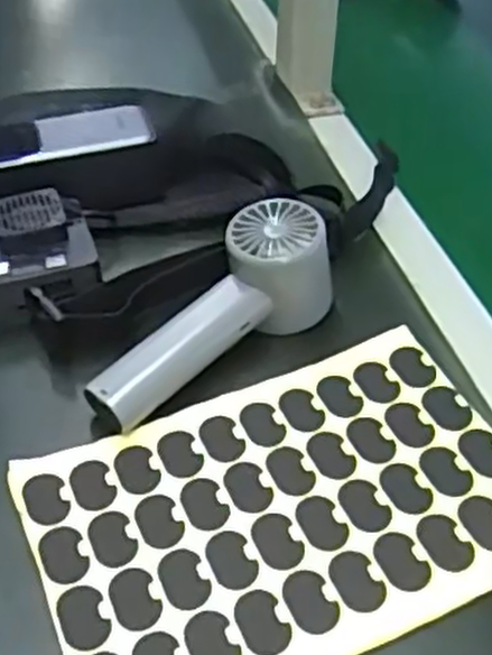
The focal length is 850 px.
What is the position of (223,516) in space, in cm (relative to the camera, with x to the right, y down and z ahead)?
(-1.0, 8.7, 39.6)

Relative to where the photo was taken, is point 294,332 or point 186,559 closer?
point 186,559

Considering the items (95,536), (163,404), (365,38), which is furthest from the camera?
(365,38)

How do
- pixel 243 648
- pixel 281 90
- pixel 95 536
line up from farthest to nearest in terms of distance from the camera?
pixel 281 90 → pixel 95 536 → pixel 243 648

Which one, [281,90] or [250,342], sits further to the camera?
[281,90]

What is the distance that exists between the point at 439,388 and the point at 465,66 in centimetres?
63.8

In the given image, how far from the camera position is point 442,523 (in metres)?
0.384

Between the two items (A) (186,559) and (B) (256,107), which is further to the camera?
(B) (256,107)

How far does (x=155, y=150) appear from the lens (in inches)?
22.58

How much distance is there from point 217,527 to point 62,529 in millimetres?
70

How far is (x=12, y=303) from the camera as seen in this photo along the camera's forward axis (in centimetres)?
49.7

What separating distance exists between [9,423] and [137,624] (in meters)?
0.147

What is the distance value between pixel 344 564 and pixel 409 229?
26.1 cm

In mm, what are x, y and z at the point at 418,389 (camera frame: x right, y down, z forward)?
(90, 32, 443)

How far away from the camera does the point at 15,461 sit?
417 mm

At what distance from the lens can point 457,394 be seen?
434 mm

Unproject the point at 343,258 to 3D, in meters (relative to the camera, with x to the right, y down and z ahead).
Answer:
(0.063, -0.045, 0.546)

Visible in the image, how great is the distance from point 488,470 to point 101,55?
0.822 meters

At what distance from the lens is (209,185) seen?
589 mm

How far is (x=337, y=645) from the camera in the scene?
0.346m

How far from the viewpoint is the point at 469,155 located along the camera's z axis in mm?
985

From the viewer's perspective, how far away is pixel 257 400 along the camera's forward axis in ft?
1.459

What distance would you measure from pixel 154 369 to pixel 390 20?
63.4 centimetres
